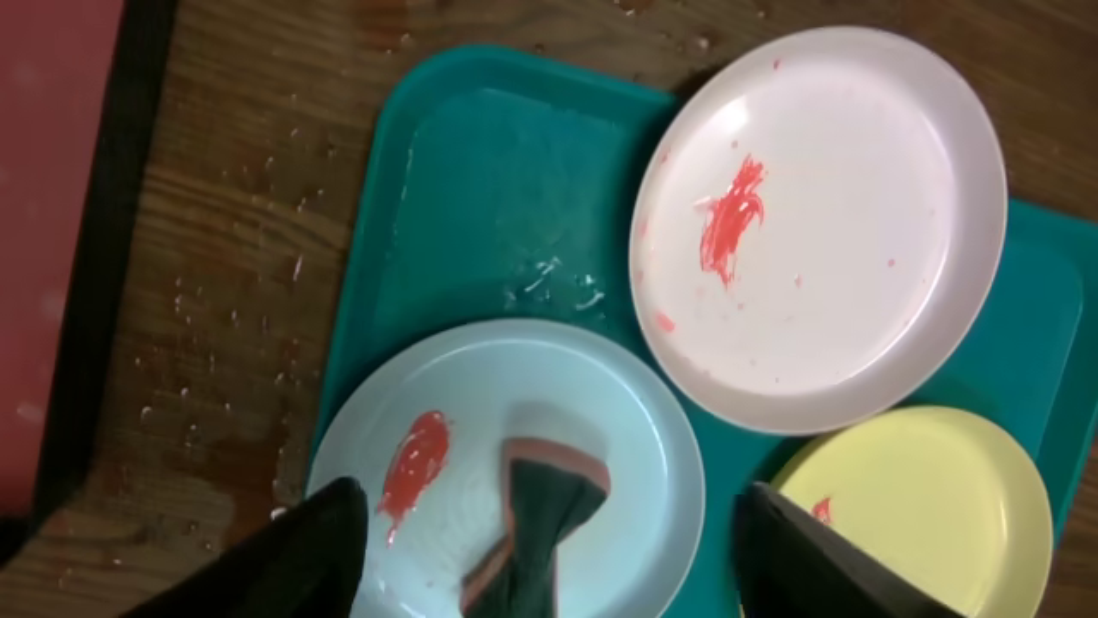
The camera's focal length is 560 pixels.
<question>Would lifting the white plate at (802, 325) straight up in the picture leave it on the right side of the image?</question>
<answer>yes</answer>
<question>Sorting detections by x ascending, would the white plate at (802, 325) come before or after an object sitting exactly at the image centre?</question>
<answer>after</answer>
